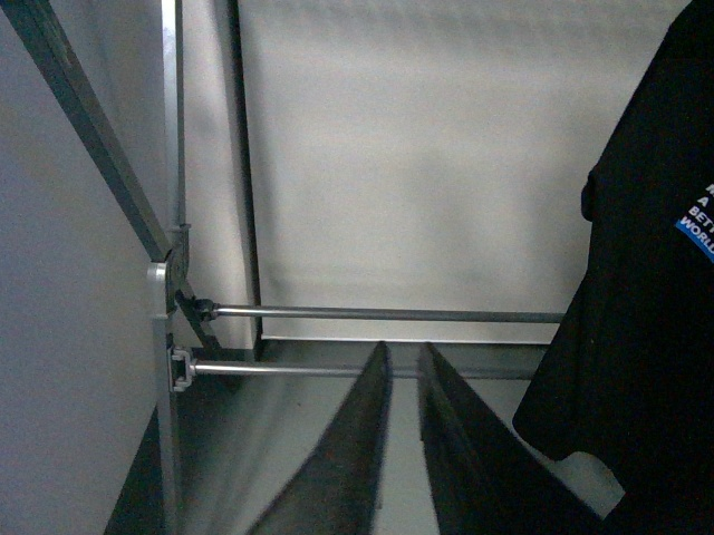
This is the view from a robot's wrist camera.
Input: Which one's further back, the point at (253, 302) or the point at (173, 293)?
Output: the point at (253, 302)
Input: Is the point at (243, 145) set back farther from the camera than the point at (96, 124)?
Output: yes
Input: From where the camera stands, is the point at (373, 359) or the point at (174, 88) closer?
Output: the point at (373, 359)
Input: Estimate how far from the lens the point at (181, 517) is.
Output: ~0.971 m
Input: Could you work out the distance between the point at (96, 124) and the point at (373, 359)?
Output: ~0.576 m
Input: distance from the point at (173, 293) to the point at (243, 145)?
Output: ~0.550 m
